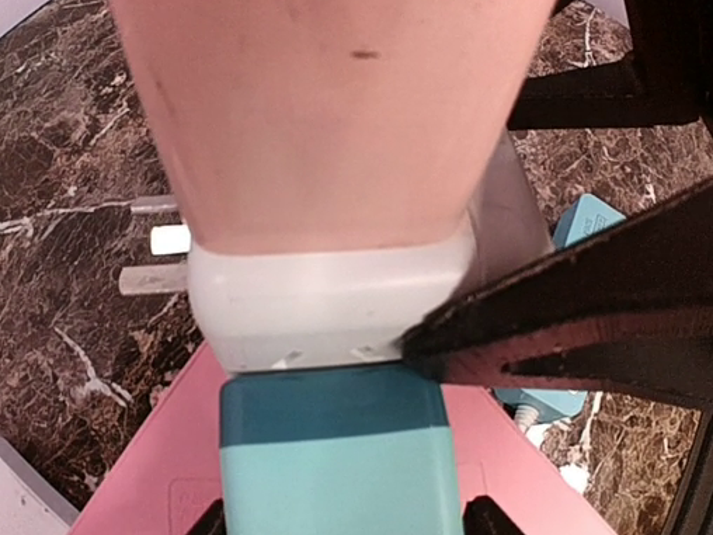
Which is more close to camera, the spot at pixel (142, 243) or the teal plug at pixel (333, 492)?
The teal plug at pixel (333, 492).
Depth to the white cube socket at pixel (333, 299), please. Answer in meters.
Around 0.064 m.
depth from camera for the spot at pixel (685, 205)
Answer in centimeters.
Around 4.3 cm.
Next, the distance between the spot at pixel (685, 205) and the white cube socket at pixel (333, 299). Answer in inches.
Around 1.8 in.
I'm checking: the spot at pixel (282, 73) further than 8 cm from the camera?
No.
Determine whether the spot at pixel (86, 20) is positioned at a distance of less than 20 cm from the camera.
No.
